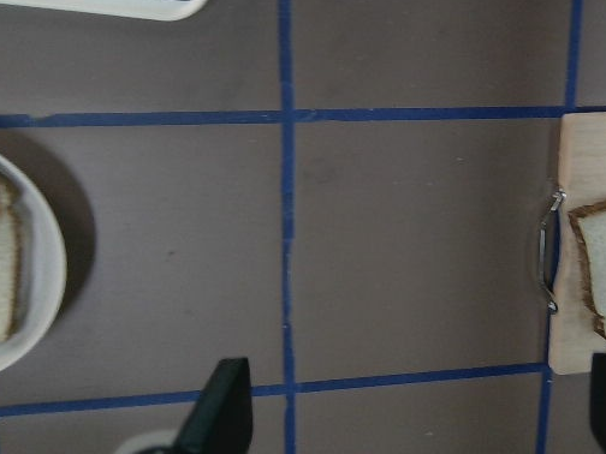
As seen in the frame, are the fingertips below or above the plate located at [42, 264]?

Below.

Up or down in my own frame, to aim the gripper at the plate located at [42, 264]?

Down.

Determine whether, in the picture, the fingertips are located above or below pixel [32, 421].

Above.

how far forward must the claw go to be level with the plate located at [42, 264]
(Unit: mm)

Approx. 267 mm.

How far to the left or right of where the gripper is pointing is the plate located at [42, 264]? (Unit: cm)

Left by 27.0 cm.

